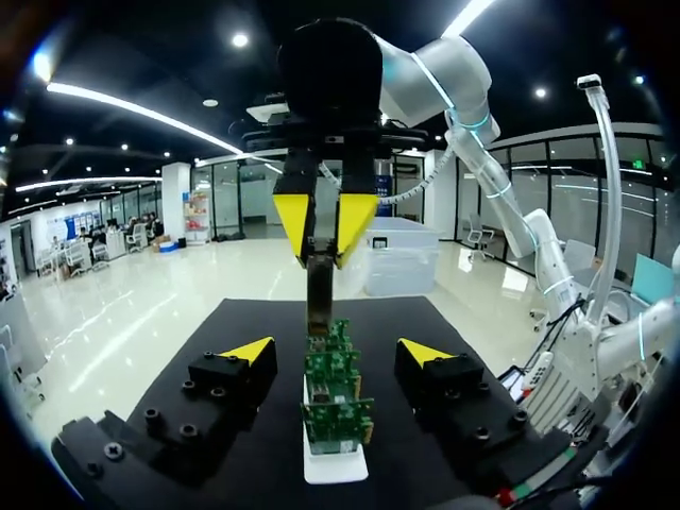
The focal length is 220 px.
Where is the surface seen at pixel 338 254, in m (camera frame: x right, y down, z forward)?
(-0.002, -0.002, 0.118)

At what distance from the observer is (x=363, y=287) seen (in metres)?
2.564

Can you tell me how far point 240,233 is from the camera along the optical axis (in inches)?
207.79

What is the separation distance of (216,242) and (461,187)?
6.594m

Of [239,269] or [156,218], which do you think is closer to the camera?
[239,269]

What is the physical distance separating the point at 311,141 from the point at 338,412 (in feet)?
0.746

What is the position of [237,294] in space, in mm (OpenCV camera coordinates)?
(-1250, 433, 2442)

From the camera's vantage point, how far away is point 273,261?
3.727 meters

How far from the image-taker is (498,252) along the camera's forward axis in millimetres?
4207

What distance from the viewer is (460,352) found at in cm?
42.7

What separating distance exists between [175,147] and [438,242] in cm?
577.5

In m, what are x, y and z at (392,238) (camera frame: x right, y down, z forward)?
(0.537, -0.214, 2.347)

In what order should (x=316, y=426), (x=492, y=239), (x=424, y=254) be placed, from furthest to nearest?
1. (x=492, y=239)
2. (x=424, y=254)
3. (x=316, y=426)

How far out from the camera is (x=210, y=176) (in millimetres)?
5065

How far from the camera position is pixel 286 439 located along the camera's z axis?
239mm

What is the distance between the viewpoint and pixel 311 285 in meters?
0.118

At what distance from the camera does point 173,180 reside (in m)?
4.449

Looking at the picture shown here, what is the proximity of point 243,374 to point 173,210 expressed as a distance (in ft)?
21.276

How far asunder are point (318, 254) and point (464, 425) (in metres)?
0.102

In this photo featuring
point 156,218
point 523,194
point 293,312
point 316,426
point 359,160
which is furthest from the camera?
point 156,218

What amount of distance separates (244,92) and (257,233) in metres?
3.589

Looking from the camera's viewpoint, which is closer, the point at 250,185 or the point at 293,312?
the point at 293,312

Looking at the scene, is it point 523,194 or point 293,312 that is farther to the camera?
point 523,194
